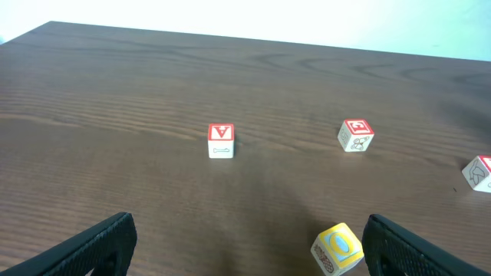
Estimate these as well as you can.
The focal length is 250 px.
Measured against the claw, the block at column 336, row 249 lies right.
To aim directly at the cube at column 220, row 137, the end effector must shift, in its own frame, down.
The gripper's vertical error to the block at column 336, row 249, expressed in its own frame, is 9.8 cm down.
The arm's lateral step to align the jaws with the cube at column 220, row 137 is 3.1 cm left.
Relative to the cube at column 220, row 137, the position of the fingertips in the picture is lower.
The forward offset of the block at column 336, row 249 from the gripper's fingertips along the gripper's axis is 7.1 cm.
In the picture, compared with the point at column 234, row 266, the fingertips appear higher.
